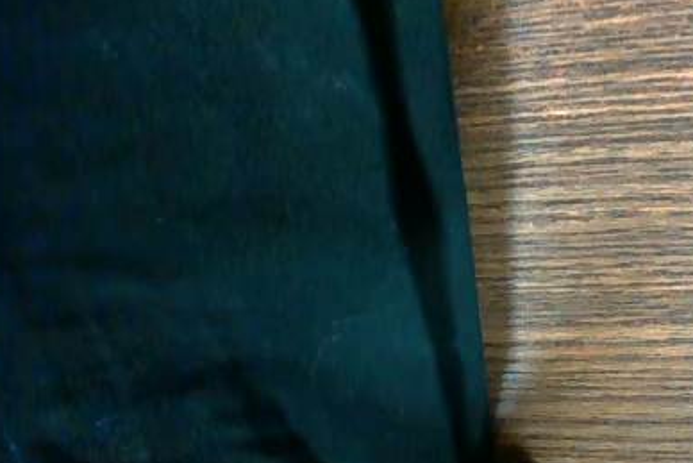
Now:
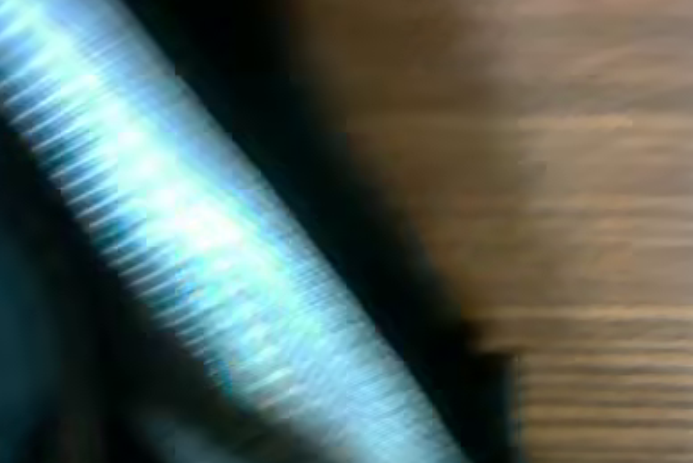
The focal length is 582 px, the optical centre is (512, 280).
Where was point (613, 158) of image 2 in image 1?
[650, 367]
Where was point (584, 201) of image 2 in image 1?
[622, 410]
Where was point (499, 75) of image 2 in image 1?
[522, 291]
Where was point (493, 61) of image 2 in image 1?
[515, 278]
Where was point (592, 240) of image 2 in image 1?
[634, 449]
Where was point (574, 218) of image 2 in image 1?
[612, 428]
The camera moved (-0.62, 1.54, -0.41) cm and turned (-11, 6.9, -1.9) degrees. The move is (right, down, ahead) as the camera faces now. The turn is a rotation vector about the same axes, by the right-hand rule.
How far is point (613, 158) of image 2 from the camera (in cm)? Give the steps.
Match in image 1: (650, 367)
Lens distortion: small
With the camera's turn undone = (650, 367) rotated by (11, -6.9, 1.9) degrees = (575, 257)
Disparity in y = 257 - 158 = 99 px
Pixels from centre = 257 - 280 = -23 px
Depth = (focal length × move down - pixels from centre × move ahead) / disparity = (582 × 1.54 - (-23) × (-0.41)) / 99 = (896.28 - 9.43) / 99 = 886.85 / 99 = 9.0 cm
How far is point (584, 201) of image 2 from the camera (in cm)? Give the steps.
Match in image 1: (622, 410)
Lens distortion: small
With the camera's turn undone = (622, 410) rotated by (11, -6.9, 1.9) degrees = (546, 297)
Disparity in y = 297 - 201 = 96 px
Pixels from centre = 297 - 280 = 17 px
Depth = (focal length × move down - pixels from centre × move ahead) / disparity = (582 × 1.54 - 17 × (-0.41)) / 96 = (896.28 - (-6.97)) / 96 = 903.25 / 96 = 9.4 cm
